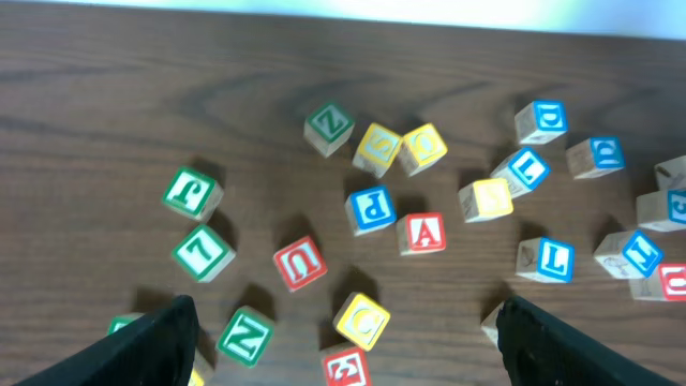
> In the frame, is the pale yellow-faced cube at (485, 196) to the right or to the left of the green block at (243, 341)?
right
> What horizontal direction, left or right, takes the yellow cube at (379, 145) to the green block at (243, 341) in this picture?
left
> Image question: is the green block at (243, 341) up or down from the pale yellow-faced cube at (485, 196)?
down
> Is the green block at (243, 341) thinner than 10 mm in width?
no
> is the yellow cube at (379, 145) down or up from the green block at (243, 341) in the frame
up
